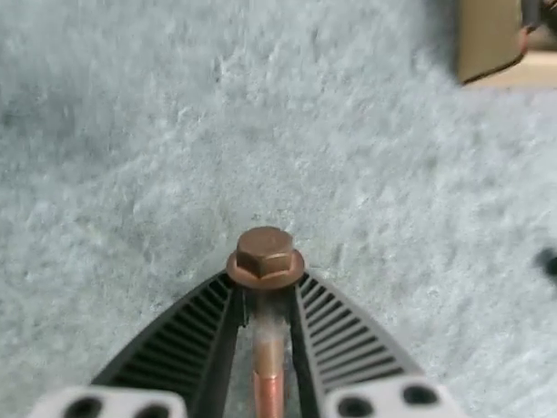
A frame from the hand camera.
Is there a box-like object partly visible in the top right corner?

Yes, part of a tan box-like object shows in the top right corner.

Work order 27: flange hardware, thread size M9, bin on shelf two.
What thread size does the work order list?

The work order lists thread size M9.

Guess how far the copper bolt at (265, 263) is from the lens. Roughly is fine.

Approx. 5 inches

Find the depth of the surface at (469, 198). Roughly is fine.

Approx. 10 inches

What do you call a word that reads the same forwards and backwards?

A palindrome

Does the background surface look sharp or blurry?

Somewhat blurry

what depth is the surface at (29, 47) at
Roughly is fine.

Approx. 9 inches

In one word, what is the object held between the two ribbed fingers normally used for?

Fastening

